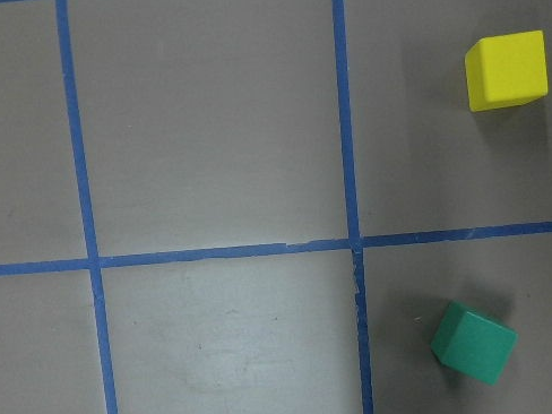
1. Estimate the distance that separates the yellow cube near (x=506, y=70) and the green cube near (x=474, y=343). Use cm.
22.1cm
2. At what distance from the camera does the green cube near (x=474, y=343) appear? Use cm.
43.5cm
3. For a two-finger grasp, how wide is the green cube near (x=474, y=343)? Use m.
0.065m
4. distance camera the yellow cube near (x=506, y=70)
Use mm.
413mm
